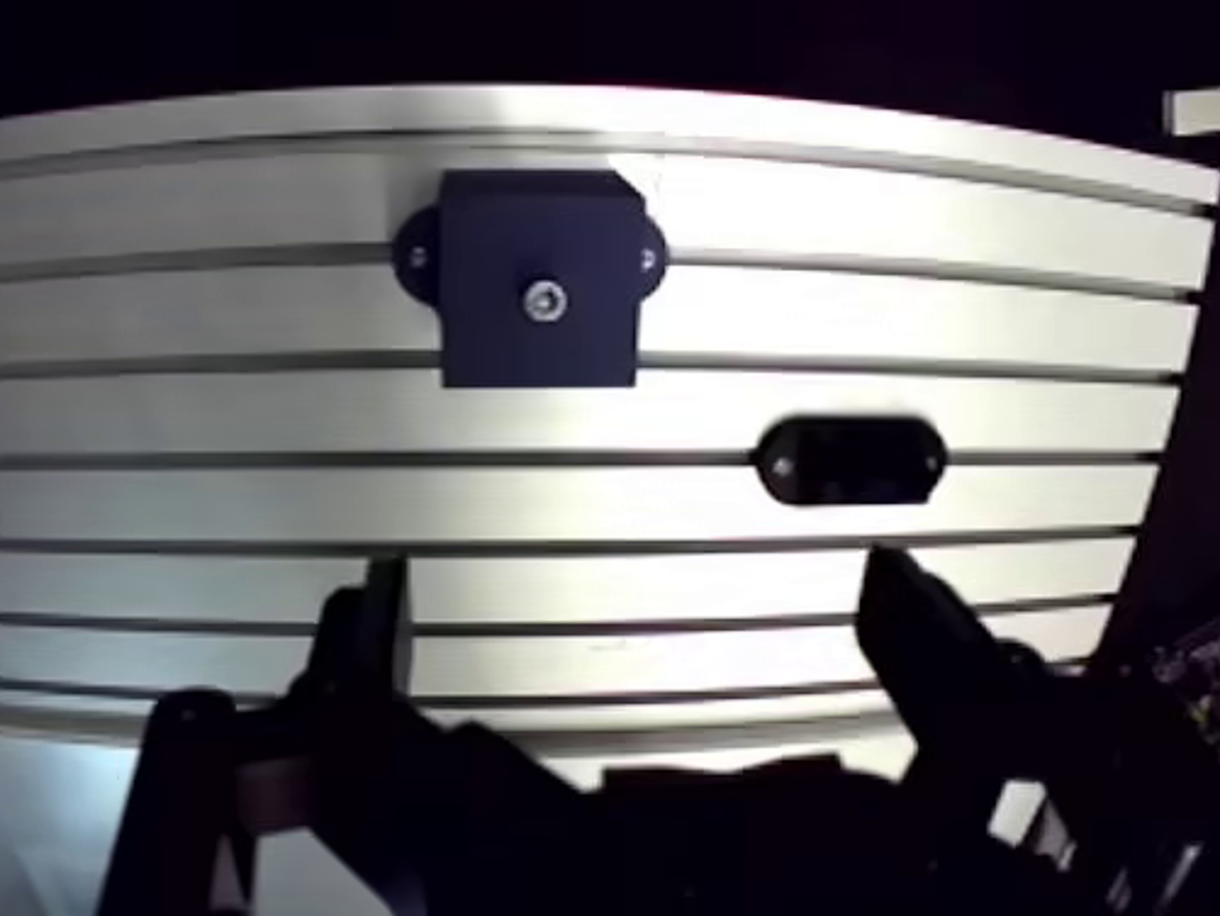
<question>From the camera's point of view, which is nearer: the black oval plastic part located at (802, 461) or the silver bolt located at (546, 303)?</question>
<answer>The silver bolt.</answer>
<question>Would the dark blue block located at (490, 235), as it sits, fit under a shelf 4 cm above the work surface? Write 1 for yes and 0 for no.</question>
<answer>0</answer>
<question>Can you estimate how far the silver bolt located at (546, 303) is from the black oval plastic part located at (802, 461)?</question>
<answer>About 17.2 cm.</answer>
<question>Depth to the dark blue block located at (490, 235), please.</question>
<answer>About 32.7 cm.</answer>
